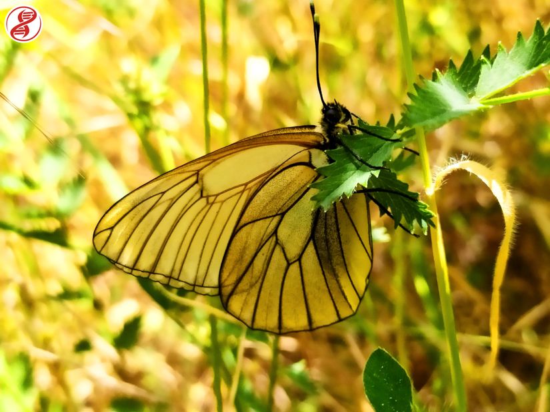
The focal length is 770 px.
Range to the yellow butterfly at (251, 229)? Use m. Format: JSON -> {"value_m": 0.108}
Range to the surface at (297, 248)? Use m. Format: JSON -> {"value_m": 0.108}
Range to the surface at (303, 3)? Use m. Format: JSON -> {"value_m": 0.155}
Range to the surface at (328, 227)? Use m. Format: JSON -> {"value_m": 0.105}
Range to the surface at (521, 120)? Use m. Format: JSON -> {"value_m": 0.139}
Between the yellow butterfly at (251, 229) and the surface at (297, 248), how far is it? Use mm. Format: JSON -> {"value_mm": 7}
